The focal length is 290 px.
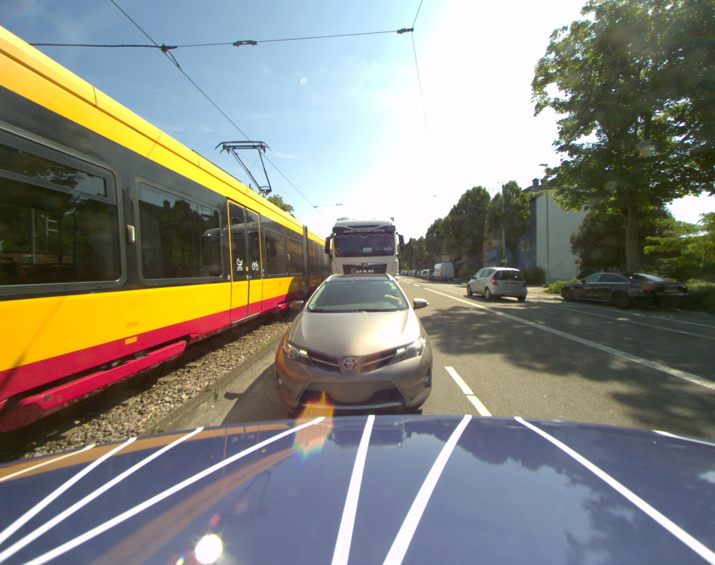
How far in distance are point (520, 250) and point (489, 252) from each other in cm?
391

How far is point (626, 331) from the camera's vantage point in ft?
23.4

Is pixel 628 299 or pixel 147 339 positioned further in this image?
pixel 628 299

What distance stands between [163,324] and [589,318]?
11.4 meters

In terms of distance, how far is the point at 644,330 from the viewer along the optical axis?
23.7 feet

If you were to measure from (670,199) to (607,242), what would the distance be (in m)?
7.20

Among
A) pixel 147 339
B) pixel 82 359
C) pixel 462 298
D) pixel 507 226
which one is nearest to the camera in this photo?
pixel 82 359

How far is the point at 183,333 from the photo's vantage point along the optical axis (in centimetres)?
430

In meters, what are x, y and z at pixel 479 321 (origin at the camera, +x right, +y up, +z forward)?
(3.78, -1.17, 8.60)

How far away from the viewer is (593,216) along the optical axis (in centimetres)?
1648

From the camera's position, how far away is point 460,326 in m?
7.95

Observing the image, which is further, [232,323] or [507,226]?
[507,226]

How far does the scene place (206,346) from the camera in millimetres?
5139

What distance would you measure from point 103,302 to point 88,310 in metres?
0.13

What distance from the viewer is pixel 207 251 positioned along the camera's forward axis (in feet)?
16.4

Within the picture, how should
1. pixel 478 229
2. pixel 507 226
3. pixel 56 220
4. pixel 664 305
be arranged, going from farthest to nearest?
pixel 478 229 > pixel 507 226 > pixel 664 305 > pixel 56 220

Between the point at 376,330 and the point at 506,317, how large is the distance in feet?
23.9

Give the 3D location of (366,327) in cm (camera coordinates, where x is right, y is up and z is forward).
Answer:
(13, -54, 349)

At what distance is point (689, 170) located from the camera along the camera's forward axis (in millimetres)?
13340

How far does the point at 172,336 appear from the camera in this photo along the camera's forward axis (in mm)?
4048

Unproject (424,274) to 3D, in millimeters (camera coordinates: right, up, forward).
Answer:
(13112, 1696, 54591)

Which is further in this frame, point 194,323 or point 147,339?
point 194,323

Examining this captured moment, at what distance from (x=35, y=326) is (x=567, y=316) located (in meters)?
12.1
